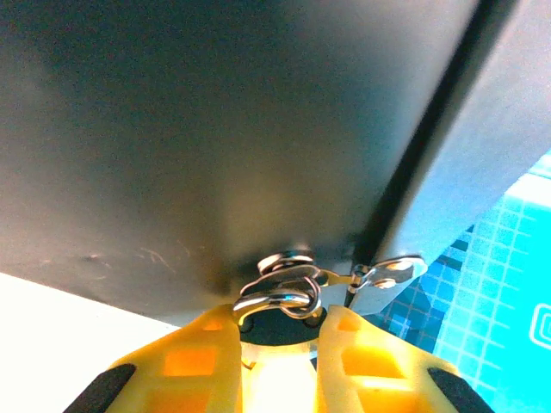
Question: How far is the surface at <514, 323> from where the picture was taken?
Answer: 61.2 centimeters or so.

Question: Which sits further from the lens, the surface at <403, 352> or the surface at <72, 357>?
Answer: The surface at <72, 357> sits farther back.

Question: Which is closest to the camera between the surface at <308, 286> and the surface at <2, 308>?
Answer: The closer one is the surface at <308, 286>.

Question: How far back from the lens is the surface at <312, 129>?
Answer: Estimated at 5.0 centimeters.

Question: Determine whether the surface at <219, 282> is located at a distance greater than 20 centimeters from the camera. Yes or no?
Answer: No

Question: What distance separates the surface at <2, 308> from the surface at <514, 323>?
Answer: Around 75.2 centimeters.

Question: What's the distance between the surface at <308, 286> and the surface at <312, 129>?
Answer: About 4.4 centimeters, straight-line.

